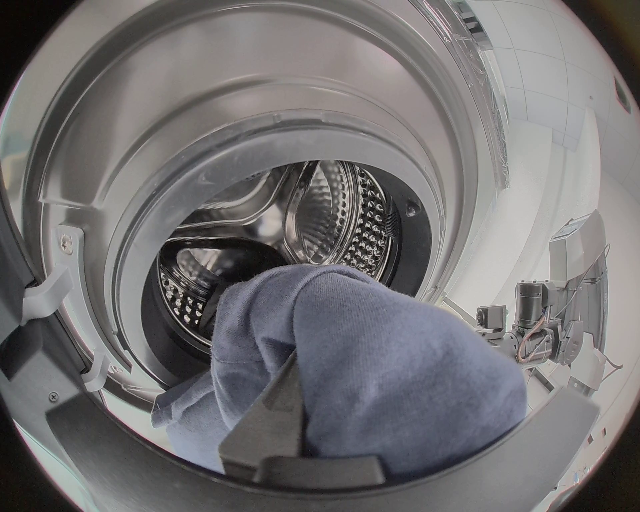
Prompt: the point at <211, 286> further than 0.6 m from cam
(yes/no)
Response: no

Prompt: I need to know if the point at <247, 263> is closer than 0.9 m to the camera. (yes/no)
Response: yes

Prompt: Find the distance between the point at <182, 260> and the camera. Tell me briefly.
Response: The camera depth at the point at <182, 260> is 0.331 m.

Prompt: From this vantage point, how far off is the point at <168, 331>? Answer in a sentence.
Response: Along the camera's viewing axis, the point at <168, 331> is 0.128 m out.

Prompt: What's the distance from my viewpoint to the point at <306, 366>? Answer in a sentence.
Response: The camera sees the point at <306, 366> at a depth of 0.062 m.

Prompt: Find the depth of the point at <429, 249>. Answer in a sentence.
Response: In this image, the depth of the point at <429, 249> is roughly 0.167 m.

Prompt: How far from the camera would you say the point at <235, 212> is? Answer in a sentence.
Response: Looking through the camera, the point at <235, 212> is about 0.320 m away.

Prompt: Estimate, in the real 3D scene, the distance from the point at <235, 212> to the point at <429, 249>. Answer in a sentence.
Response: From the point at <235, 212> to the point at <429, 249> it is 0.335 m.

